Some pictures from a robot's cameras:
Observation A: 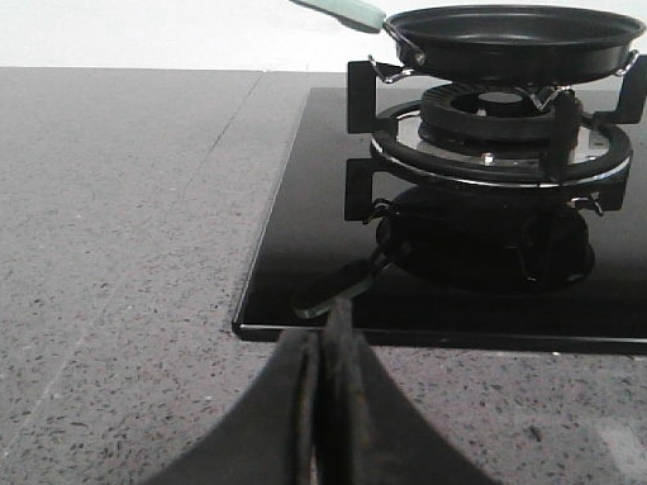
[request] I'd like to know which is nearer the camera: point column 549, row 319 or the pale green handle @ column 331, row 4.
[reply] point column 549, row 319
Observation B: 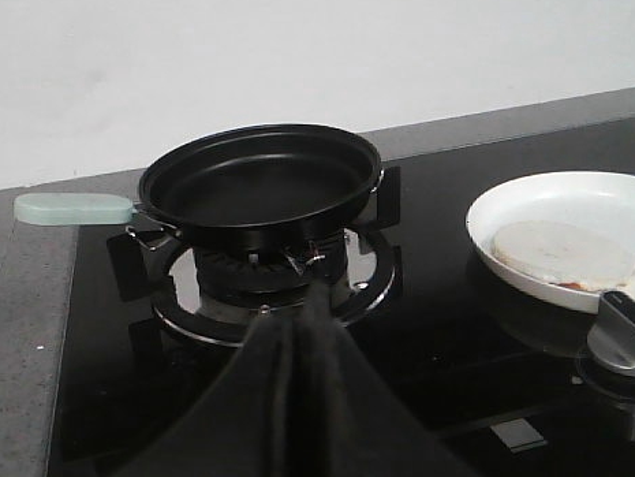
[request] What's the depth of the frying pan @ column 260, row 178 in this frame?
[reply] 51.5 cm
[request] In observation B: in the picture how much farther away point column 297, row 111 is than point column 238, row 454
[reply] 66.1 cm
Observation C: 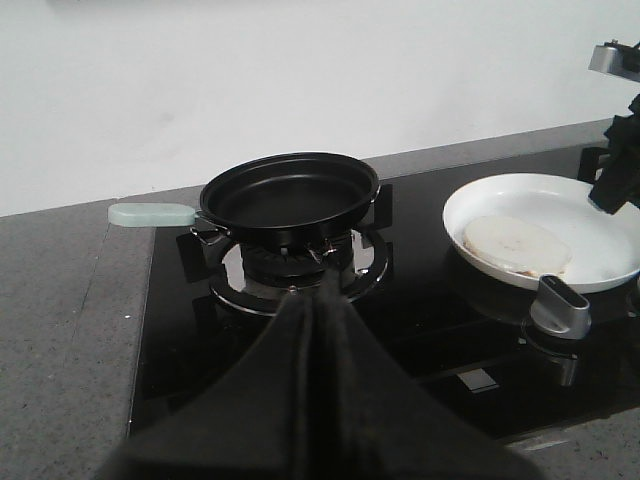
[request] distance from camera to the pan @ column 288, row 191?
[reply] 51.6 cm
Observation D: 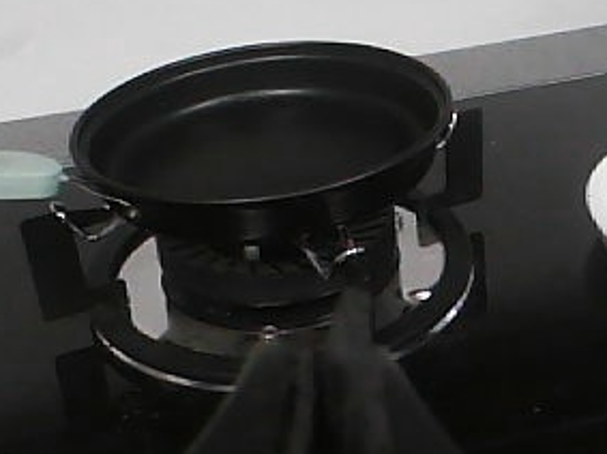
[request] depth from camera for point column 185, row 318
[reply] 46.2 cm
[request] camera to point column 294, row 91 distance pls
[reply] 52.5 cm
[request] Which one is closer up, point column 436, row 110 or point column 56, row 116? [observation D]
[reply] point column 436, row 110
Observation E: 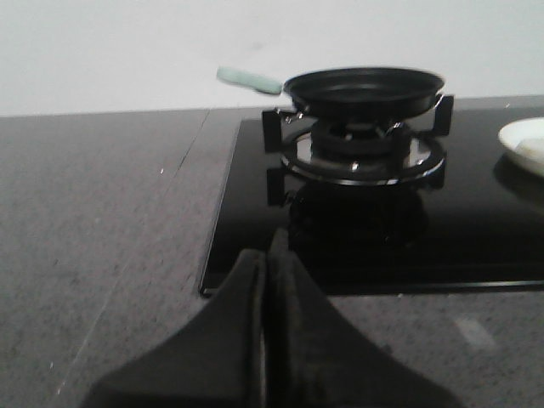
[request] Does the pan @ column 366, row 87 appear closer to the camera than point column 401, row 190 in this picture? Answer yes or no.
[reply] no
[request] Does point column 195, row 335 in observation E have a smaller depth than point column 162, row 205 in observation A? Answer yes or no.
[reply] yes
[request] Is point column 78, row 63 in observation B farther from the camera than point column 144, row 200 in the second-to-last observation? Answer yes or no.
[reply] yes
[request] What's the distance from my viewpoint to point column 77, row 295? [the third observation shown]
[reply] 48.6 cm
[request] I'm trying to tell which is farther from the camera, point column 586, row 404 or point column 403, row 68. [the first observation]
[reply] point column 403, row 68
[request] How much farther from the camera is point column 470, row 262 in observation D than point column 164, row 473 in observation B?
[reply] 41.3 cm
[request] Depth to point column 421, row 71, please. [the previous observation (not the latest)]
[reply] 48.6 cm
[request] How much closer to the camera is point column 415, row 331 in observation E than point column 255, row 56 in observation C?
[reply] 42.4 cm
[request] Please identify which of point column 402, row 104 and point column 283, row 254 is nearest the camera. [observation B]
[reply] point column 283, row 254
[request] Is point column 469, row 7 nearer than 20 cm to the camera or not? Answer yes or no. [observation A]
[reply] no
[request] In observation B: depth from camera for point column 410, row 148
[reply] 71.8 cm
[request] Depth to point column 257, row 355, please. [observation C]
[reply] 9.0 cm
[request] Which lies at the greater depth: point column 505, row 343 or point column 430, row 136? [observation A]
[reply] point column 430, row 136
